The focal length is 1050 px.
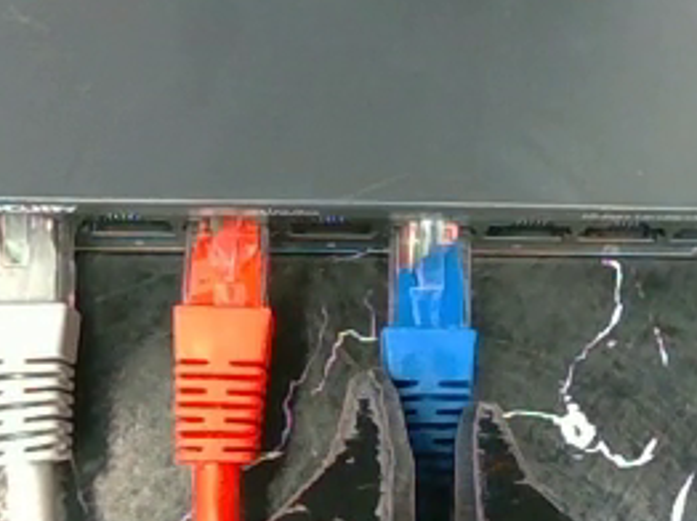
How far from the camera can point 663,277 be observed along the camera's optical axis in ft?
0.54

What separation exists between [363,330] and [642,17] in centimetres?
6.3

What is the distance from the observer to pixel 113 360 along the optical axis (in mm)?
161

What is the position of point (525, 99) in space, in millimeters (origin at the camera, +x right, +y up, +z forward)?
(25, 23, 146)

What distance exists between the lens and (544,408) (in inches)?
6.29

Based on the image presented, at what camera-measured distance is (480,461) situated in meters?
0.11

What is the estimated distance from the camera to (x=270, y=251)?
165 millimetres

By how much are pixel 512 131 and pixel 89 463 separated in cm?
7.9

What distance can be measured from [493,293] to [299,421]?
1.43 inches

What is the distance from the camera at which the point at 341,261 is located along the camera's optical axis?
166 mm

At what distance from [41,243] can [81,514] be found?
0.131 ft

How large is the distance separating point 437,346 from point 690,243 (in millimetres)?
49

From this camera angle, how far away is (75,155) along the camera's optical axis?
0.470 ft

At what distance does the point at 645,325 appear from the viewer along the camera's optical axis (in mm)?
163

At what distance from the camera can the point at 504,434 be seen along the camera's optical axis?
0.409ft

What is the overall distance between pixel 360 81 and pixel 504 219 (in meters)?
0.03

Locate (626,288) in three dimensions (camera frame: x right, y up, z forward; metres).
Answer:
(0.045, -0.005, 0.165)

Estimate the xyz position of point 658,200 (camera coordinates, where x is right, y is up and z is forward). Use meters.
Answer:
(0.043, 0.008, 0.143)
